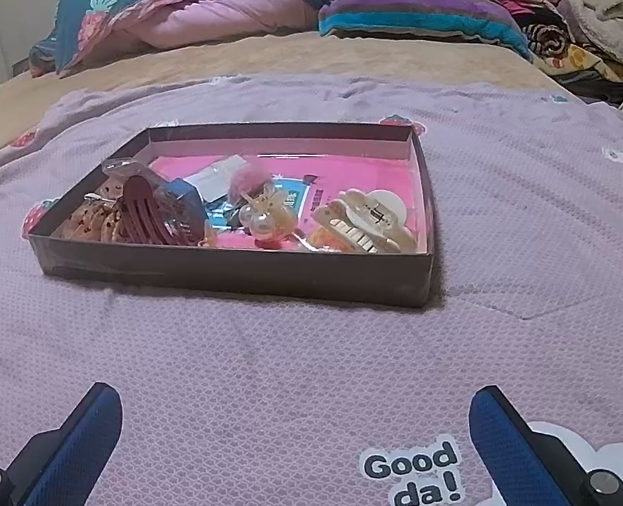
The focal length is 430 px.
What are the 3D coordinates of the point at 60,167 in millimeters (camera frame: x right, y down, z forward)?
(-308, -109, 462)

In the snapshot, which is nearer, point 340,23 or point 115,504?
point 115,504

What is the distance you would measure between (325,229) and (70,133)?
19.55 inches

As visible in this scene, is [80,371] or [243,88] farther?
[243,88]

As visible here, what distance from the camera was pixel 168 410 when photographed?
0.688ft

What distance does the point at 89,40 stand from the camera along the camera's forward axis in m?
1.154

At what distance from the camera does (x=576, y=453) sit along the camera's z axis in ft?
0.563

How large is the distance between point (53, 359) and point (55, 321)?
3.6cm

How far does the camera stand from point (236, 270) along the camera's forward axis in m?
0.270

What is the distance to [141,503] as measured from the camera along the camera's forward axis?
16.6 centimetres

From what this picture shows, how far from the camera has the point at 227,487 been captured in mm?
176

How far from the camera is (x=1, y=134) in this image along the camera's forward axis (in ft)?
2.385

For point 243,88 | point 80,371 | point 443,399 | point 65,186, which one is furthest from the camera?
point 243,88

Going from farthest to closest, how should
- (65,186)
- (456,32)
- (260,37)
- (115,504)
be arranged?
(260,37) > (456,32) > (65,186) > (115,504)

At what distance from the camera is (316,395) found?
21.6 cm

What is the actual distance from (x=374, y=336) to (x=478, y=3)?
124.3 cm

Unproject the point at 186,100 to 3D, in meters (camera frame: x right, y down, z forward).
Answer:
(-0.197, -0.245, 0.640)

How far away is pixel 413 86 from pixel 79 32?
115.5 centimetres

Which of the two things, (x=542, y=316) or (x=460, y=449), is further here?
(x=542, y=316)

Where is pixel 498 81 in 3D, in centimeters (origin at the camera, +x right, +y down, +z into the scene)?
(36.2, -33.3, 73.7)

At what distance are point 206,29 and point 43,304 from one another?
47.49 inches

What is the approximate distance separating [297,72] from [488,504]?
790 mm

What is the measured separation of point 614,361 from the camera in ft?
0.695
